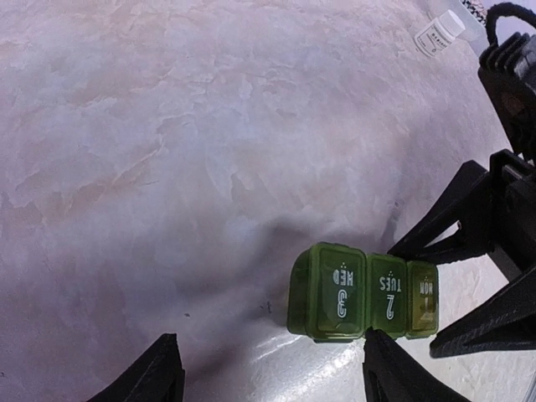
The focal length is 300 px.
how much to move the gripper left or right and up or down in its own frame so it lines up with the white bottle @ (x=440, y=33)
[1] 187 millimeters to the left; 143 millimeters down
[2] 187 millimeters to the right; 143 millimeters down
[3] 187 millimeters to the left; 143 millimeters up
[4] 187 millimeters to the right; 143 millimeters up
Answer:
[4]
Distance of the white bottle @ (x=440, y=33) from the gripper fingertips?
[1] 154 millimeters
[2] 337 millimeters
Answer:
[2]
